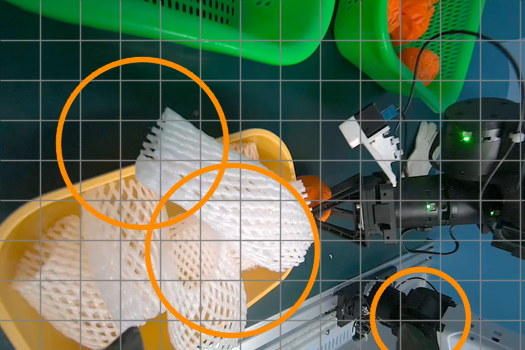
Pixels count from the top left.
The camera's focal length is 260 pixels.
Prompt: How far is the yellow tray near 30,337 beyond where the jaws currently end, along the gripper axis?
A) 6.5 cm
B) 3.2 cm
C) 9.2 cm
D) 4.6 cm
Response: D

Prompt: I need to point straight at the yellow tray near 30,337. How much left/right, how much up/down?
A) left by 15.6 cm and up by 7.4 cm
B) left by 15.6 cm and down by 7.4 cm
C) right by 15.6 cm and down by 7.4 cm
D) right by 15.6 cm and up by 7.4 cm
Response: B

